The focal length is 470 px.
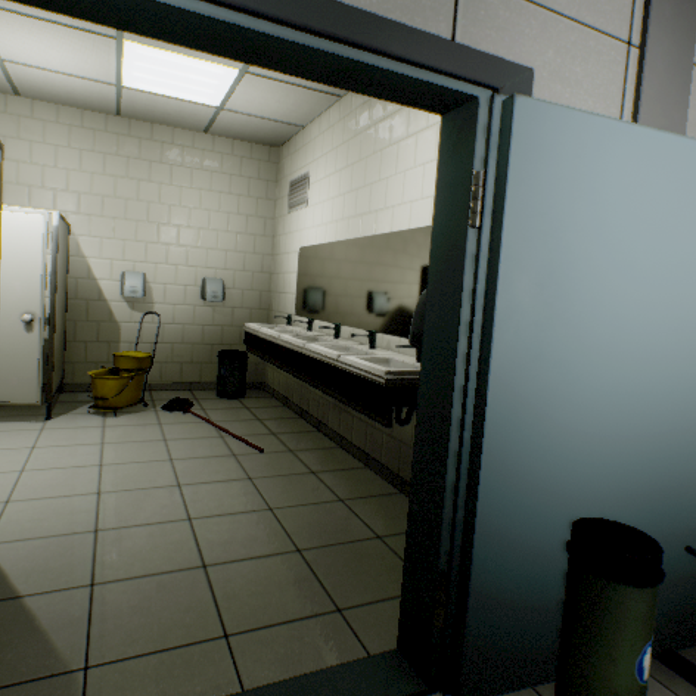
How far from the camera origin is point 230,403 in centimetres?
561

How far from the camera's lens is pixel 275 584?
229 centimetres

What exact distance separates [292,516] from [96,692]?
145 centimetres

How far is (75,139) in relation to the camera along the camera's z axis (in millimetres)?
5128

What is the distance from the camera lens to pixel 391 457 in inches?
143

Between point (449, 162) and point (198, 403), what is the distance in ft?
15.0

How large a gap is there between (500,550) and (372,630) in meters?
0.75

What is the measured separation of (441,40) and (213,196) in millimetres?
5044

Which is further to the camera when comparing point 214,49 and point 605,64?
point 605,64

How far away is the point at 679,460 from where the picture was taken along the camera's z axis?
77.2 inches

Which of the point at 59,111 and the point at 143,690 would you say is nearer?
the point at 143,690

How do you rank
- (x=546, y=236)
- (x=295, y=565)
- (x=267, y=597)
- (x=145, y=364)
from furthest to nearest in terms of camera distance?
(x=145, y=364) > (x=295, y=565) > (x=267, y=597) > (x=546, y=236)

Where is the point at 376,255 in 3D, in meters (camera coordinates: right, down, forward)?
(0.23, -0.77, 3.87)

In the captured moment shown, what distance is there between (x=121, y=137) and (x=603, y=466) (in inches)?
230

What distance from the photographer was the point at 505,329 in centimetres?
157

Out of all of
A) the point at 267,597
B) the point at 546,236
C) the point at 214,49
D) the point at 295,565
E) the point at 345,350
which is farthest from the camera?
the point at 345,350

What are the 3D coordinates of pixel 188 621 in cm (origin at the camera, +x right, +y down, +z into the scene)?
(-67, 112, 198)

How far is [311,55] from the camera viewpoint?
1.30 m

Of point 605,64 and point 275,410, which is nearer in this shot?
point 605,64

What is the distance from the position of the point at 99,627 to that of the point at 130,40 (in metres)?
4.00

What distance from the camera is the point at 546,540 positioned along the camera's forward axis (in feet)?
5.75

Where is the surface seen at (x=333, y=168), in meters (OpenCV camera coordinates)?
(-0.15, -1.81, 4.63)

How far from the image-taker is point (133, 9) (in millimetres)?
1105
